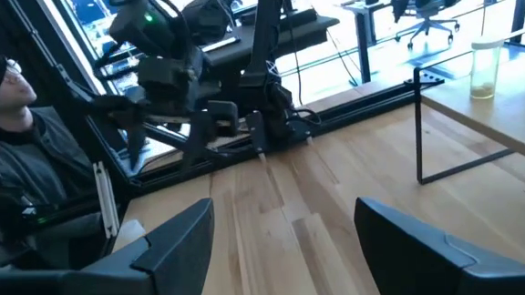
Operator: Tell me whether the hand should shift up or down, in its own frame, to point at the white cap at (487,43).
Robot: Up.
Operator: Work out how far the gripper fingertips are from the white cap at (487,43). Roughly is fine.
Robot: Roughly 31 centimetres.
